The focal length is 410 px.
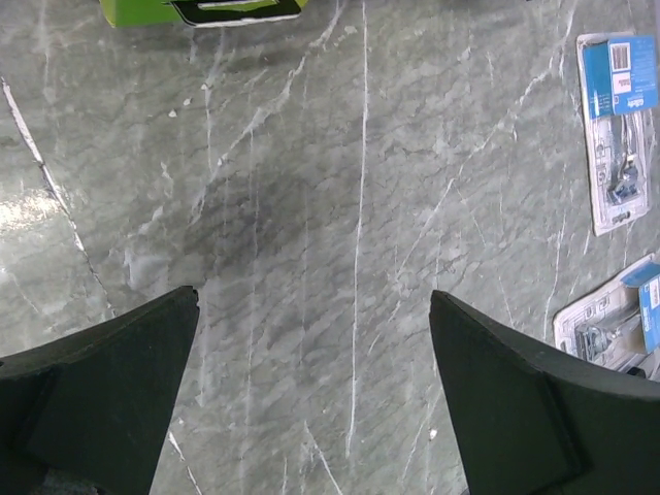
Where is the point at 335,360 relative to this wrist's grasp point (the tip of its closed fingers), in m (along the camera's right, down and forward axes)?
(0.011, 0.060, 0.134)

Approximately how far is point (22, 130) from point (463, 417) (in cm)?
22.7

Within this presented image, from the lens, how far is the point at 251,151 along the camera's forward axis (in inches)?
9.63

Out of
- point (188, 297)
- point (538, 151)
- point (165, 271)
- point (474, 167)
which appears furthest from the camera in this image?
point (538, 151)

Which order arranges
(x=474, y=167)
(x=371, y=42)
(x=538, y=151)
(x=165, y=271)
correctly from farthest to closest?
1. (x=538, y=151)
2. (x=474, y=167)
3. (x=371, y=42)
4. (x=165, y=271)

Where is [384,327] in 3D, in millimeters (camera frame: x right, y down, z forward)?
(41, 57, 300)

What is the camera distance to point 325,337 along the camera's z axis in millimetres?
278

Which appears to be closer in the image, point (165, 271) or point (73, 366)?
point (73, 366)

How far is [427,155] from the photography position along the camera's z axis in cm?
30.7

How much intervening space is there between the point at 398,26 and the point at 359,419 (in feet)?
0.94

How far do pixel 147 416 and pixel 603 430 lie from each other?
10.5cm

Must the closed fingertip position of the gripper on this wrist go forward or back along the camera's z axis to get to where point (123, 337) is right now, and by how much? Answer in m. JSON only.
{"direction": "back", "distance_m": 0.053}

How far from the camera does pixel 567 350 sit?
408 mm

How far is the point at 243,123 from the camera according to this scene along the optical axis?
24.1 cm

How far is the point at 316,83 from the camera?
26.1 centimetres

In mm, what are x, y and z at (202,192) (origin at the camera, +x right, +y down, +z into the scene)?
(-73, -33, 233)

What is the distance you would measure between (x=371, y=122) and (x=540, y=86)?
0.19 meters

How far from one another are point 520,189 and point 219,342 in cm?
28.5

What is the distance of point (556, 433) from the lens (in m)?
0.07

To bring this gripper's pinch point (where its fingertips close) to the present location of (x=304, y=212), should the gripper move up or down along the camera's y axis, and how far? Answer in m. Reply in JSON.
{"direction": "up", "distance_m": 0.042}

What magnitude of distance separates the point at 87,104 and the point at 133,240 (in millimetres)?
73

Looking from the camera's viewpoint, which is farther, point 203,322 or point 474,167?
point 474,167

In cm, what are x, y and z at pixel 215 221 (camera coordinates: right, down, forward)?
(-6.7, -1.7, 23.8)

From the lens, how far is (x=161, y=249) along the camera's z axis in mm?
225

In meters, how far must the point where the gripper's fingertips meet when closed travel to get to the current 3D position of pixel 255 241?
0.11

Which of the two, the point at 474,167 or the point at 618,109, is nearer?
the point at 474,167

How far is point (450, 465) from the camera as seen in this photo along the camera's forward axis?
34.4 cm
